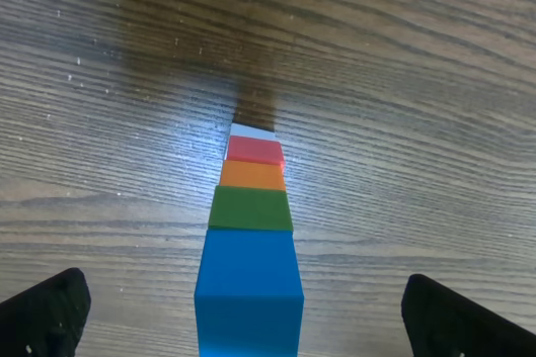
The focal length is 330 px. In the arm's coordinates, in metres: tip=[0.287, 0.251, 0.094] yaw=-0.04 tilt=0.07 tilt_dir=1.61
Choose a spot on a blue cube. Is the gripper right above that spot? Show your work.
Blue cube: pixel (249, 288)
Spot straight below the gripper: (244, 287)
Gap right in the image ≈ 0.002 m
Gap up in the image ≈ 0.008 m
Image right, in the arm's axes = (cos(yaw), sin(yaw)) = (cos(-0.04), sin(-0.04)) = (0.999, -0.040)
Image up, in the arm's axes = (-sin(yaw), cos(yaw)) = (0.040, 0.999)
Move = gap right × image right + gap up × image up = 0.002 × (0.999, -0.040) + 0.008 × (0.040, 0.999) = (0.002, 0.008) m
Goal = tip + move = (0.287, 0.251) + (0.002, 0.008) = (0.289, 0.259) m
Distance to move = √(0.002² + 0.008²) = 0.008 m
Lined up (within 0.02 m)? 0.008 < 0.02, so yes
